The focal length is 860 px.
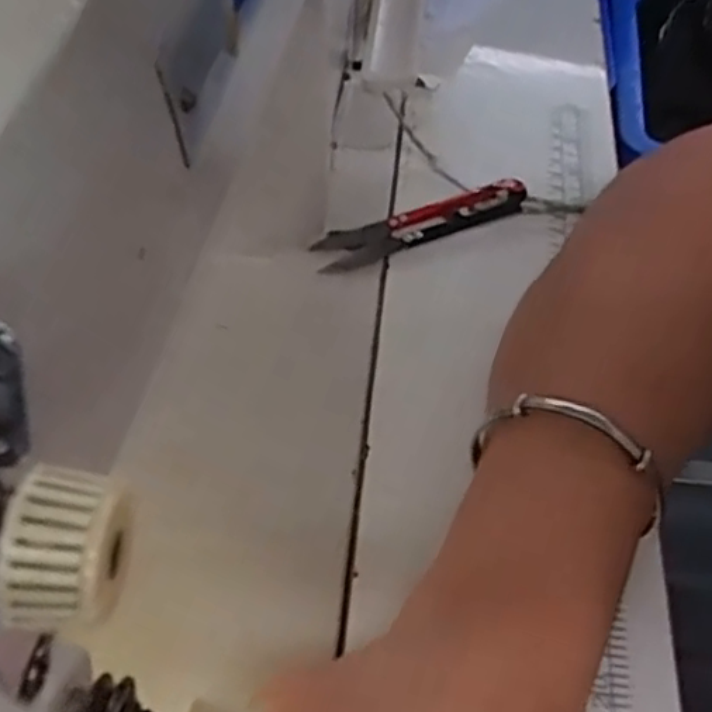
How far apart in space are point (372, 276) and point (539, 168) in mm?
112

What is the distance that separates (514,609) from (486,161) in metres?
0.243

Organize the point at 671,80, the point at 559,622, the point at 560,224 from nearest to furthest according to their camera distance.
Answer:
1. the point at 559,622
2. the point at 560,224
3. the point at 671,80

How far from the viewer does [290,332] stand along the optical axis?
363 millimetres

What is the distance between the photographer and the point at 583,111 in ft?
1.535

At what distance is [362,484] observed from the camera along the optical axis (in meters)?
0.326

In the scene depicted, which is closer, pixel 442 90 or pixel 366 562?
pixel 366 562

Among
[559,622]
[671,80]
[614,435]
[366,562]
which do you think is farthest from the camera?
[671,80]

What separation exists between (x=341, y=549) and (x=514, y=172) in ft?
0.702

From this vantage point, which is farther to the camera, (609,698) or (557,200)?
(557,200)

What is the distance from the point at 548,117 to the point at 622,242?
0.147 meters

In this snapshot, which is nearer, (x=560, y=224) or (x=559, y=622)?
(x=559, y=622)

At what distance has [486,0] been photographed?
0.533 meters

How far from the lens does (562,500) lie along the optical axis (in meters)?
0.264

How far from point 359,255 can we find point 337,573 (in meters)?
0.151

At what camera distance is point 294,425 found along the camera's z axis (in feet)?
1.116

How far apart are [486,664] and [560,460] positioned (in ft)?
0.226

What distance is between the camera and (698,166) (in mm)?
339

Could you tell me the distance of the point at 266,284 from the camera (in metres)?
0.374

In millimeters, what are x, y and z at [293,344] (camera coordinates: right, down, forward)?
(-26, -5, 361)

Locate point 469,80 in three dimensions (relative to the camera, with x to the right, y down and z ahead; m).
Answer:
(0.059, -0.144, 0.448)

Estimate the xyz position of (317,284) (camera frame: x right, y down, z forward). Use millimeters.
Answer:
(-17, -31, 381)

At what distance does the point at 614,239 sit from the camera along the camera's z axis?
32.6cm
